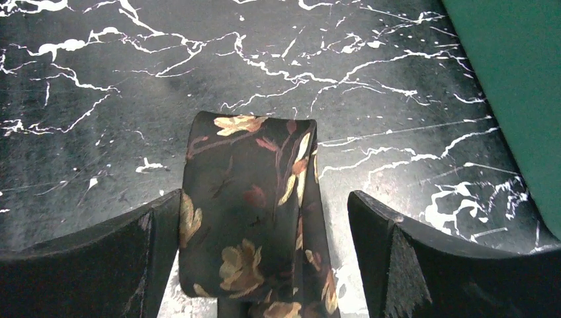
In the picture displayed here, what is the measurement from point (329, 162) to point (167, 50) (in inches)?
5.41

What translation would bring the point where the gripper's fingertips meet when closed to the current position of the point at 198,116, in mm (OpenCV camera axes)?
(-35, -41, 1)

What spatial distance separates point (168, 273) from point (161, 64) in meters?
0.141

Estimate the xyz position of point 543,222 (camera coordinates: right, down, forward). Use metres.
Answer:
(0.187, 0.043, 0.202)

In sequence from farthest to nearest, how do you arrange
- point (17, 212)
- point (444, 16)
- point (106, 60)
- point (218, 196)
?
point (444, 16)
point (106, 60)
point (17, 212)
point (218, 196)

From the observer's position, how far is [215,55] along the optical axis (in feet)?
0.666

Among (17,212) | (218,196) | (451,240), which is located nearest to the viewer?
(451,240)

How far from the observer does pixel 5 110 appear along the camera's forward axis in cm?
18.2

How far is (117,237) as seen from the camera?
86mm

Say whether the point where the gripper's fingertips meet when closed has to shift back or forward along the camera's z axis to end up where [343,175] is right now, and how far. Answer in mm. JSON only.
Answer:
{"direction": "forward", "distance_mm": 46}

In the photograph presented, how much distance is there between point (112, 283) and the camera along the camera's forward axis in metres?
0.083

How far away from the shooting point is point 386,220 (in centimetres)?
9.9

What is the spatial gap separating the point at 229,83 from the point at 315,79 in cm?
6.1

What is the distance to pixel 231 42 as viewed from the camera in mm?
206

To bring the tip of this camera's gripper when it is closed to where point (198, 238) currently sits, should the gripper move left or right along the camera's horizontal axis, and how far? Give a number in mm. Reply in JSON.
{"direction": "left", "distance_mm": 30}

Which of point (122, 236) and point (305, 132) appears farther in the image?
point (305, 132)

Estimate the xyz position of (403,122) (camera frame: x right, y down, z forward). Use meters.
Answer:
(0.089, -0.029, 0.207)

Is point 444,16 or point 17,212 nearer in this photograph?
point 17,212

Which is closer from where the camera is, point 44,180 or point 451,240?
point 451,240

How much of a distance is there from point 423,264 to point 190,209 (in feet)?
0.323

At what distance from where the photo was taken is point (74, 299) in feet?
0.222

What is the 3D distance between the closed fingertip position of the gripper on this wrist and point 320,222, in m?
0.047

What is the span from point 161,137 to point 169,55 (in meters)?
0.059

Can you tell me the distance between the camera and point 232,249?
0.429ft

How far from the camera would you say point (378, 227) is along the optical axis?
10.6 centimetres

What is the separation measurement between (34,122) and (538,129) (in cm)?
32.5

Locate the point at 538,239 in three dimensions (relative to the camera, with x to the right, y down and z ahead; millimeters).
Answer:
(181, 54, 200)
